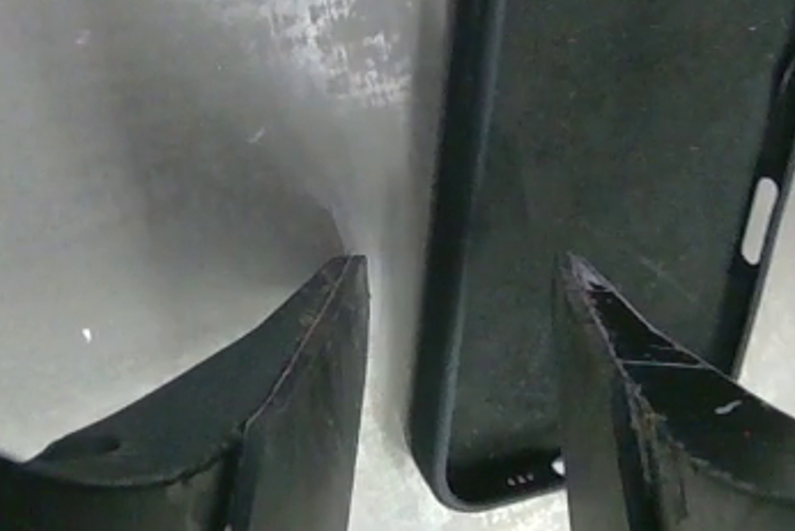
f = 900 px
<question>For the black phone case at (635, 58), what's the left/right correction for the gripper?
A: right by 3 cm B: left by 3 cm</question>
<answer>A: right by 3 cm</answer>
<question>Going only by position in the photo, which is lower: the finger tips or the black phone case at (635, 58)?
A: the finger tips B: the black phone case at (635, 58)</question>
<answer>A: the finger tips</answer>
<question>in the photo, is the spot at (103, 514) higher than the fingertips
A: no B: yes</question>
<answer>A: no</answer>
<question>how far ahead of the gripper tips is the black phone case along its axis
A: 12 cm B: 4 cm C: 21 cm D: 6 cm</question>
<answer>B: 4 cm</answer>
